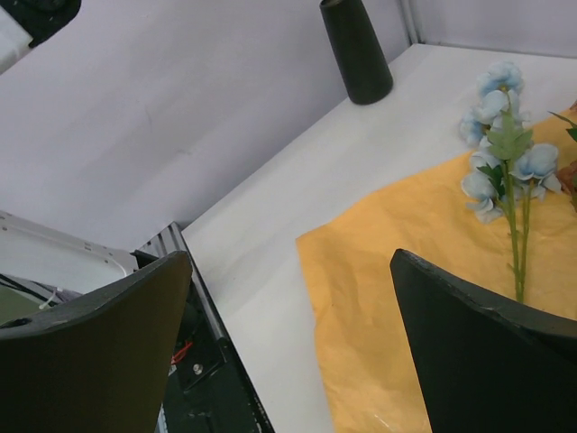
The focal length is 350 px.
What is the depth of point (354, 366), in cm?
39.2
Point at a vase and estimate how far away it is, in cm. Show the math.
Location: (359, 56)
Edges: (334, 56), (378, 41)
Span in the image = sqrt((378 - 334)^2 + (56 - 41)^2) = 46 px
True span: about 8.7 cm
Distance = focal length * true span / span in the image = 350 * 8.7 / 46 = 66.2 cm
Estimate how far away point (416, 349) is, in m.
0.12
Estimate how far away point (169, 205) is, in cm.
78.4
